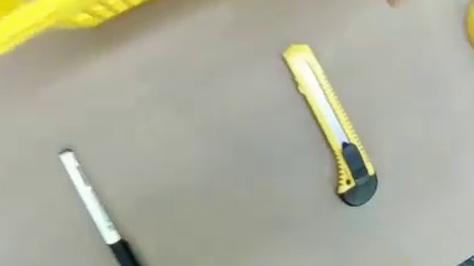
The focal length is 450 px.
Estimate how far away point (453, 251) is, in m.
0.384
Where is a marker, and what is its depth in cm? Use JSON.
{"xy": [103, 220], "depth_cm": 37.0}
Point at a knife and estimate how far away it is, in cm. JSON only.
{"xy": [332, 125], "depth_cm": 35.8}
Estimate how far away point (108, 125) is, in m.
0.362
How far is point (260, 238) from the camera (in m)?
0.379
